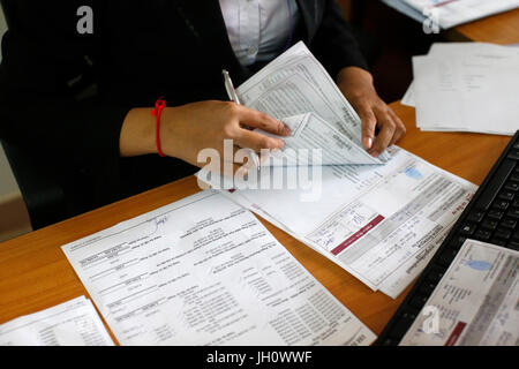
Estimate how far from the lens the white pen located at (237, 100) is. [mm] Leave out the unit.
868

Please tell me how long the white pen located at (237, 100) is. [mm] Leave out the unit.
124

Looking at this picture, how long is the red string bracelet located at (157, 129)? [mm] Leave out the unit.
68

